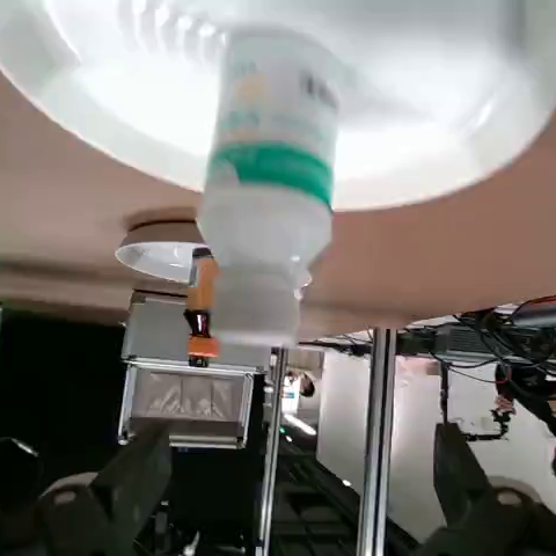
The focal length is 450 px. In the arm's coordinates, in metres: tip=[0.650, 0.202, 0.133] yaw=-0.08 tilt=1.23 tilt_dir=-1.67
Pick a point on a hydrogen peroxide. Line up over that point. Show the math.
Hydrogen peroxide: at (266, 185)
Going straight down, the gripper lands at: (325, 99)
Offset right in the picture ≈ -0.013 m
Offset up in the picture ≈ 0.040 m (as if seen from straight overhead; perspective puts the point's pixel below the landing spot)
Picture right, in the arm's axes = (cos(yaw), sin(yaw)) = (cos(-0.08), sin(-0.08)) = (0.997, -0.080)
Picture up, in the arm's axes = (-sin(yaw), cos(yaw)) = (0.080, 0.997)
Move = offset right * picture right + offset up * picture up = -0.013 * (0.997, -0.080) + 0.040 * (0.080, 0.997) = (-0.010, 0.041) m
Target = tip + move = (0.650, 0.202) + (-0.010, 0.041) = (0.640, 0.243) m
Length of the move = sqrt((-0.010)^2 + 0.041^2) = 0.042 m
Already lined up (within 0.02 m)? 0.042 >= 0.02, so no
